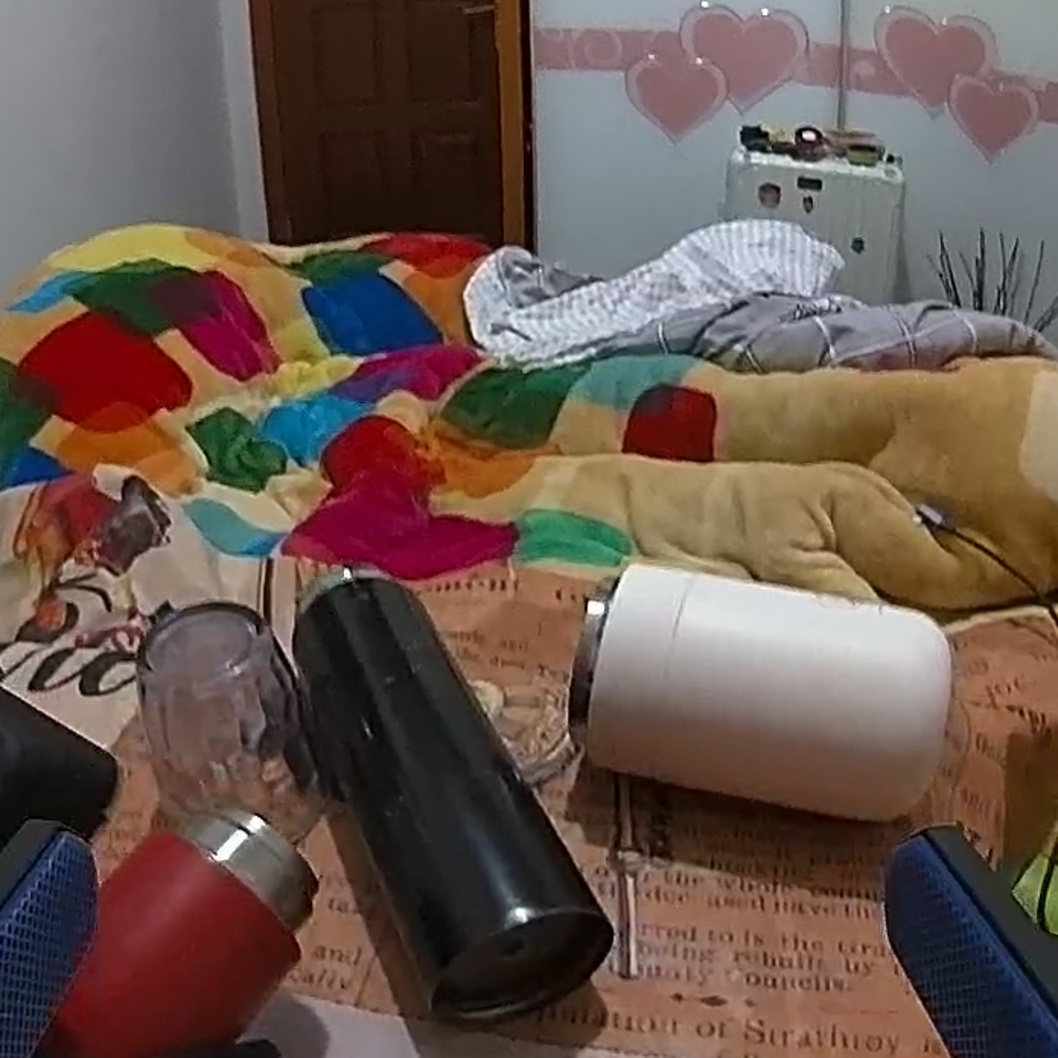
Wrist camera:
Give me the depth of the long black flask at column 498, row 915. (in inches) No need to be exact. I'd say 10 inches.
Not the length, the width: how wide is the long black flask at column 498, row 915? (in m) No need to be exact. I'd say 0.06 meters.
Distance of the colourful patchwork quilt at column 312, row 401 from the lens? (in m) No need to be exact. Close to 0.93 meters.
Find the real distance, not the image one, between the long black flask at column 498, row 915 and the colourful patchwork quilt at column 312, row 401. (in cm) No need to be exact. approx 74 centimeters
